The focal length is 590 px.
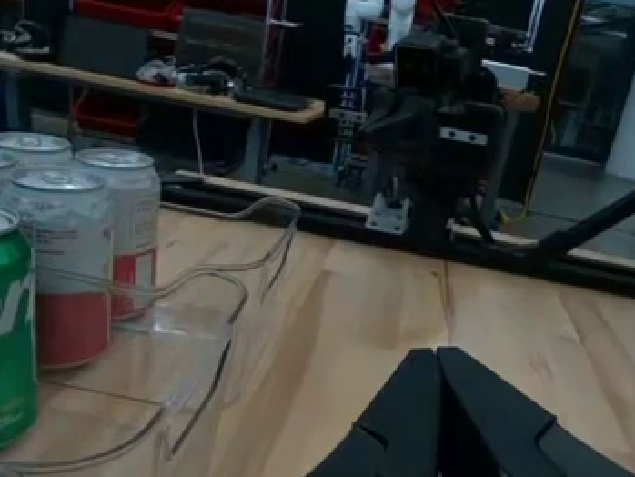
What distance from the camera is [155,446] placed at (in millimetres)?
348

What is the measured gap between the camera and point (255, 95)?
2.798 m

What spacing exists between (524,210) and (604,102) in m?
1.131

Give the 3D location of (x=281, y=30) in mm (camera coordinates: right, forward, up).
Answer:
(-197, 3471, 1184)

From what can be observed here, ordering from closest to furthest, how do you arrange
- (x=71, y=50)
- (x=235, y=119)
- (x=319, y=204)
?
(x=319, y=204) → (x=71, y=50) → (x=235, y=119)

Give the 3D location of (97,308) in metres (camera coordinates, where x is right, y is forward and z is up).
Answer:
(-0.143, 0.398, -0.047)

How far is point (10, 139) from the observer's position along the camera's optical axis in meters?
0.464

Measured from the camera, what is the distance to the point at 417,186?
73.8 centimetres

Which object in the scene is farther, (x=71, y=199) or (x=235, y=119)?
(x=235, y=119)

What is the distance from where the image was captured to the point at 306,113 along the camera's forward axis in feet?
8.561

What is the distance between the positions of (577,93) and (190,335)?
457.4 centimetres

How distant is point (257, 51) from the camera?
308.5cm

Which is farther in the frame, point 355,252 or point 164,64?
point 164,64

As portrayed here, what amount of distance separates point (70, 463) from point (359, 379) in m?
0.210

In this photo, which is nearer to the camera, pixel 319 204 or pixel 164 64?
pixel 319 204

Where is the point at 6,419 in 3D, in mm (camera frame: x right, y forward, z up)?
(-163, 319, -96)

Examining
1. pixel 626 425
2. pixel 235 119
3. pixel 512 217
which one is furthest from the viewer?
pixel 512 217

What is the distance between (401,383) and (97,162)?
40.6cm

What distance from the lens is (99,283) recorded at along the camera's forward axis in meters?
0.391

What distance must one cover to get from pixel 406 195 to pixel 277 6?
295.9cm

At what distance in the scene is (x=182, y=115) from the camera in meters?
3.239

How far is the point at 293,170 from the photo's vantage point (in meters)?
3.705

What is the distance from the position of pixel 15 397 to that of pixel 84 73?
266.6cm
